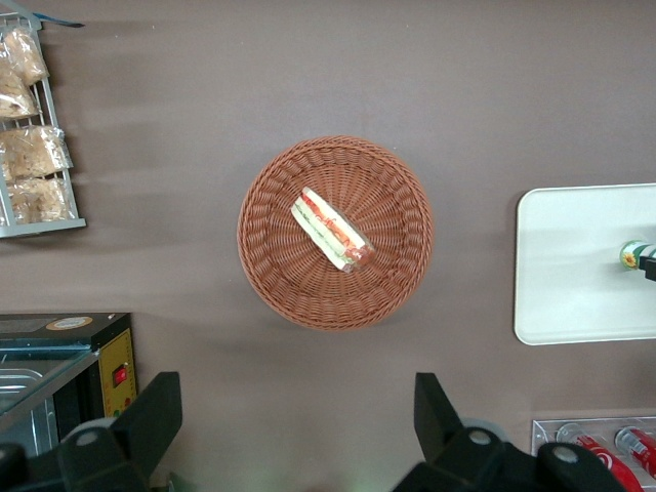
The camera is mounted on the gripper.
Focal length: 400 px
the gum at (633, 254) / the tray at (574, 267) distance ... 8 cm
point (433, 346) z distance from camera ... 66 cm
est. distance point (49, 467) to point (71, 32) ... 67 cm
